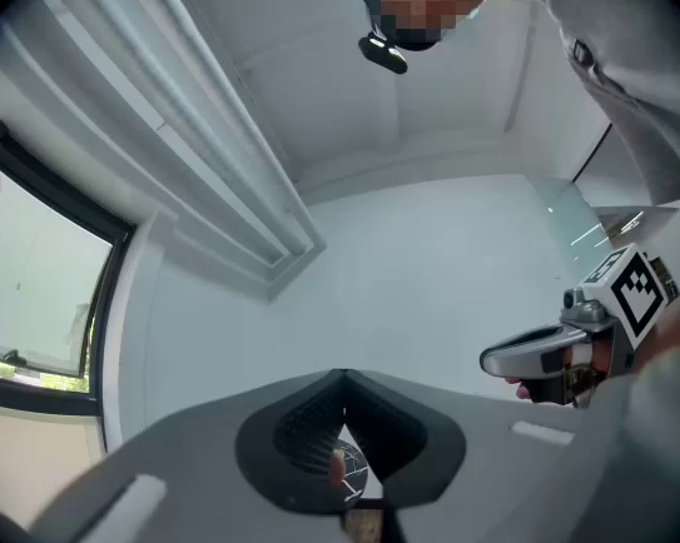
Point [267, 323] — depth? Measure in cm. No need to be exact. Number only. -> 142
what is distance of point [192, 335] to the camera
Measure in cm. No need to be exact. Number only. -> 78
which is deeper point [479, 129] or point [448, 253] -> point [479, 129]
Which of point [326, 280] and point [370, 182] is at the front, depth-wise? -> point [326, 280]
